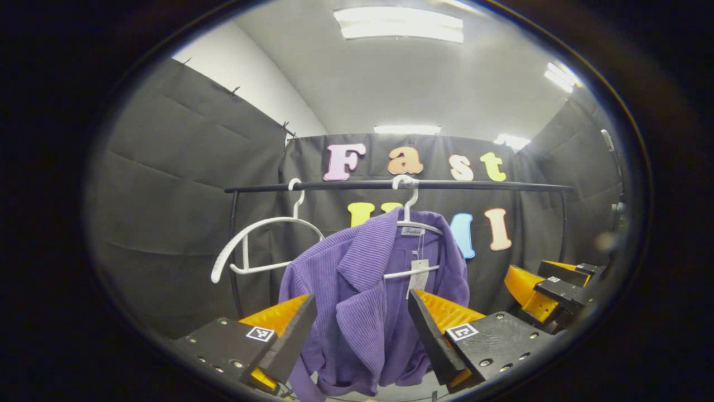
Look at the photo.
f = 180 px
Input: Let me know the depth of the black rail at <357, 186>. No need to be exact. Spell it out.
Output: three hundred thirty-four millimetres
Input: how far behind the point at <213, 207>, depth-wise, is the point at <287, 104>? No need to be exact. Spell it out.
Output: nine hundred twenty-three millimetres
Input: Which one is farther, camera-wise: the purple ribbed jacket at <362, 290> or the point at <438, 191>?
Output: the point at <438, 191>
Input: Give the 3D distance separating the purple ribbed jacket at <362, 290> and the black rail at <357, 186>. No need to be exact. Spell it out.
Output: two hundred ten millimetres
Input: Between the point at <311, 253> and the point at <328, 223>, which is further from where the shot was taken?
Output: the point at <328, 223>
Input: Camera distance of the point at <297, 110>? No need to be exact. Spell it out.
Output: one thousand eight hundred twenty-six millimetres
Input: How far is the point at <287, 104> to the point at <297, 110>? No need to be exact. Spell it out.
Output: two hundred twenty-eight millimetres
